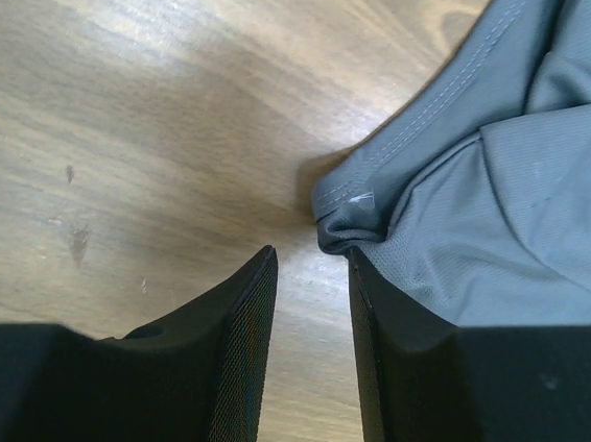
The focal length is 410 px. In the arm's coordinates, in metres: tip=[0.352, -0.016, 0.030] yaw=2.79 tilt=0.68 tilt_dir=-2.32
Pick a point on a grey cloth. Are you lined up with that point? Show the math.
Grey cloth: pixel (502, 200)
Spot straight below the gripper: (300, 243)
Error right in the picture ≈ 0.086 m
Error up in the picture ≈ 0.013 m
Picture right, in the arm's axes = (cos(yaw), sin(yaw)) = (cos(2.79), sin(2.79)) = (-0.939, 0.344)
Picture up, in the arm's axes = (-sin(yaw), cos(yaw)) = (-0.344, -0.939)
Move = error right × picture right + error up × picture up = 0.086 × (-0.939, 0.344) + 0.013 × (-0.344, -0.939) = (-0.085, 0.017) m
Goal = tip + move = (0.352, -0.016) + (-0.085, 0.017) = (0.267, 0.001) m
Distance to move = √((-0.085)² + 0.017²) = 0.087 m
Lined up (within 0.02 m)? 0.087 ≥ 0.02, so no
